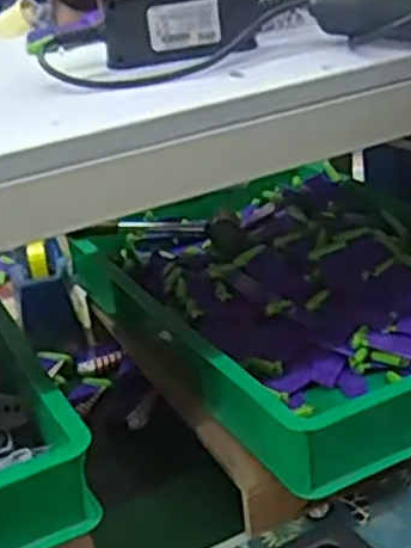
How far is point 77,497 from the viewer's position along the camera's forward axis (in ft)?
1.840

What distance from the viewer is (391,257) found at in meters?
0.877

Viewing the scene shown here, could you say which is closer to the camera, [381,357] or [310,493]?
[310,493]

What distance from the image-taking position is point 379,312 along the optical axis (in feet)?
2.643

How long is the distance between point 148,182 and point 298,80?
13.4 cm

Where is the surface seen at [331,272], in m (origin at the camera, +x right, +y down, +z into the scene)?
(0.134, 0.000, 0.866)

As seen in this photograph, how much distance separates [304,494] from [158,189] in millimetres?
262

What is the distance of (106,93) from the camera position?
1.897 feet

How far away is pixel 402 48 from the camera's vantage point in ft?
1.998

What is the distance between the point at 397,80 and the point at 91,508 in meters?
0.379

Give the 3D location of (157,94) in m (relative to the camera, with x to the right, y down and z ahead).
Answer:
(-0.031, -0.117, 0.568)

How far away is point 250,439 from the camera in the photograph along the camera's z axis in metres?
0.693

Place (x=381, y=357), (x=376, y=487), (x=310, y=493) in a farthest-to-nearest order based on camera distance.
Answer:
(x=381, y=357), (x=376, y=487), (x=310, y=493)

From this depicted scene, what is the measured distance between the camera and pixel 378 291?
835 mm

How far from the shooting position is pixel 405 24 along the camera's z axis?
59.7cm

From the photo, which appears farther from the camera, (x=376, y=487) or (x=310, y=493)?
(x=376, y=487)

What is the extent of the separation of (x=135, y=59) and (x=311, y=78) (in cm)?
15.0

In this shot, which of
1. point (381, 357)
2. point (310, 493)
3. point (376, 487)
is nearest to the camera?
point (310, 493)

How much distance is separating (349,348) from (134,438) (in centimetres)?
26.0

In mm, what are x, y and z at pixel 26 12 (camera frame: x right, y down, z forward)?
(-279, -405, 1383)

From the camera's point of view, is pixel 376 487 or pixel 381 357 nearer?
pixel 376 487

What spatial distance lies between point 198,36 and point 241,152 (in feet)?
0.517

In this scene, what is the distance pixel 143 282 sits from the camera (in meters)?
0.870
